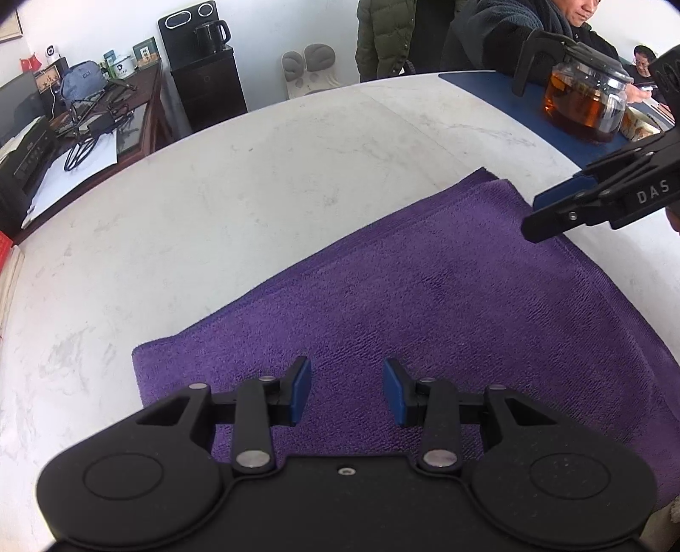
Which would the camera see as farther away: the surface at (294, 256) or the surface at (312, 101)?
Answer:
surface at (312, 101)
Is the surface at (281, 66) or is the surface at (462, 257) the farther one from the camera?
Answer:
surface at (281, 66)
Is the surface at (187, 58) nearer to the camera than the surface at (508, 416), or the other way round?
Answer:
surface at (508, 416)
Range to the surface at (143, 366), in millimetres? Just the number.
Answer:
175
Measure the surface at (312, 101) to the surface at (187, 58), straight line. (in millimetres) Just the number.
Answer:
1313
